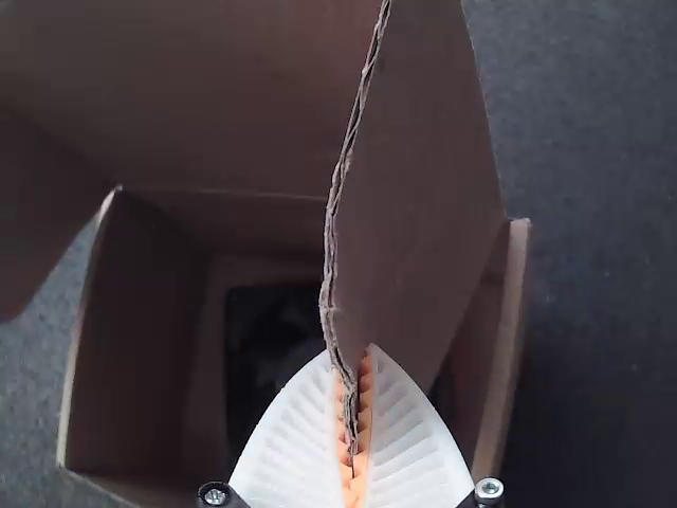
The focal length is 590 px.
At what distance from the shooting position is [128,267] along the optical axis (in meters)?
0.271

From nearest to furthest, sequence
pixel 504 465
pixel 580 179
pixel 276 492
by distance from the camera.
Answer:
pixel 276 492 → pixel 504 465 → pixel 580 179

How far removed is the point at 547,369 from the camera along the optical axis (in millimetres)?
262

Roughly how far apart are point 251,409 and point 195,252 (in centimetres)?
9.3

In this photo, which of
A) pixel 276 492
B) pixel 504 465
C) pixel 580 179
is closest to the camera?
pixel 276 492

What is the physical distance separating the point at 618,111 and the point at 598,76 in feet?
0.103

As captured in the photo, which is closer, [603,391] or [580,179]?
[603,391]

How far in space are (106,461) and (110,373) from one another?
1.75 inches

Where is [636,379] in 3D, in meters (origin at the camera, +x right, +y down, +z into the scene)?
(0.141, 0.055, 0.247)

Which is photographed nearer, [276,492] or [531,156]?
[276,492]

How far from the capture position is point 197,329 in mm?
315

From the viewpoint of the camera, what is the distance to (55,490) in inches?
11.66

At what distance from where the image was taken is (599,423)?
9.59 inches

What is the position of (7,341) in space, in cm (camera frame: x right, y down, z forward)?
(-25.0, 5.5, 35.7)

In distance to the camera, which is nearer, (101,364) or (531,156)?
(101,364)

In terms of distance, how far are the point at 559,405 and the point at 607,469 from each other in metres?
0.042

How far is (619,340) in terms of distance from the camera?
0.258 meters

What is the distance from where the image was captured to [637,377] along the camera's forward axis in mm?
247

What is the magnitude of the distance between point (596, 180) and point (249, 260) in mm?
201

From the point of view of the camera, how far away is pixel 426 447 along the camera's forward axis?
113 millimetres

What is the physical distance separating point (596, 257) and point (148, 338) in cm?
23.5

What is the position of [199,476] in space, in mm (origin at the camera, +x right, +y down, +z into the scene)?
(-78, 111, 282)

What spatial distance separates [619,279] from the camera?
270 millimetres
